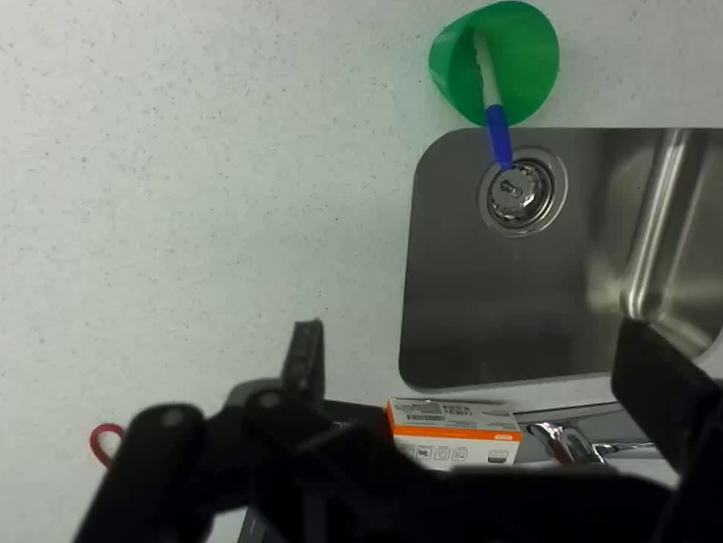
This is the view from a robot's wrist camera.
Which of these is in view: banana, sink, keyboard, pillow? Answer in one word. Sink
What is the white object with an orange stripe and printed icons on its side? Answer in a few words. A small cardboard box
Along the viewing direction, how far away is the marker at column 492, row 95? I need it in centimetres. Reply in plain English. 37.3 cm.
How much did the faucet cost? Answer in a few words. Can't tell from the photo
The surface at column 636, row 395 is less than 10 cm from camera, true? no
Measure how far the green cup at column 533, row 68 and the marker at column 492, row 95 are from each other. I need it in centimetres. Reply in plain English. Straight line: 3.9 cm.
which is deeper the surface at column 469, row 334 or the green cup at column 533, row 68
Reply in plain English. The surface at column 469, row 334 lies farther out.
